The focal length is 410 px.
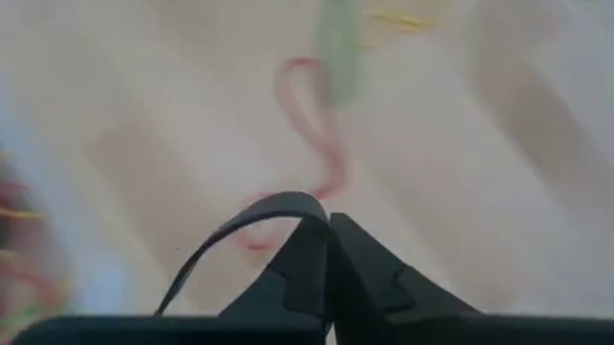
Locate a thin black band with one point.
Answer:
(274, 206)

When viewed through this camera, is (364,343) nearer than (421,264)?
Yes

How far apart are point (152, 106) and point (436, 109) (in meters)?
0.19

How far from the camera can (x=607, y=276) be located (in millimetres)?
282

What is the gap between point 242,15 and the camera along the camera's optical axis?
271 millimetres

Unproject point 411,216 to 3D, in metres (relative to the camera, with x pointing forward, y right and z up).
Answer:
(0.269, 0.067, -0.028)

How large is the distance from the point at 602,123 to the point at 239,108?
249 mm

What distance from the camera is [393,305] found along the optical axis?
2.48 inches

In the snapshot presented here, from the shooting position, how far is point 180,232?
24.8 centimetres

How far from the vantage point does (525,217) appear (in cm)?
28.0

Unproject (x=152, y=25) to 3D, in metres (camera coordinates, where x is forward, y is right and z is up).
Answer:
(0.262, -0.102, 0.097)

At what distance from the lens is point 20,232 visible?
0.758ft

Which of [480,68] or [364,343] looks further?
[480,68]

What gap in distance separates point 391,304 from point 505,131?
0.26 m

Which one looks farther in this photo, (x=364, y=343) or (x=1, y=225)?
(x=1, y=225)

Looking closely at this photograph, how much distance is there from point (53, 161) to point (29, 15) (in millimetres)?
99

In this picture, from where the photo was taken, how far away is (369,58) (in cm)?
27.9

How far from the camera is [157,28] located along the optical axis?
0.26 m
